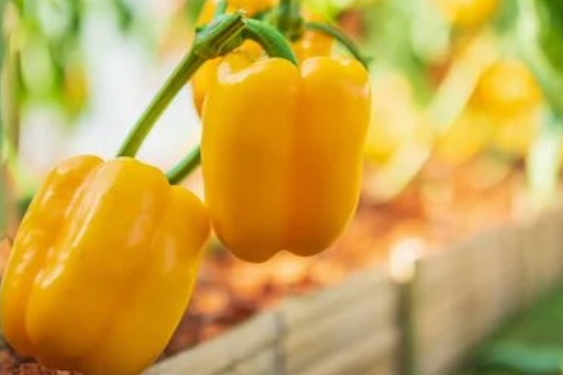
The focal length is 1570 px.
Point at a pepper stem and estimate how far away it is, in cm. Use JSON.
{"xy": [184, 73], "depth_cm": 62.9}
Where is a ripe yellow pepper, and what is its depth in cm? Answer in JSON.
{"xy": [102, 267], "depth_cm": 62.0}
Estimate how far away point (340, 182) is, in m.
0.647
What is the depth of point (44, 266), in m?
0.630
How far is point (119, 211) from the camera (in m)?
0.626
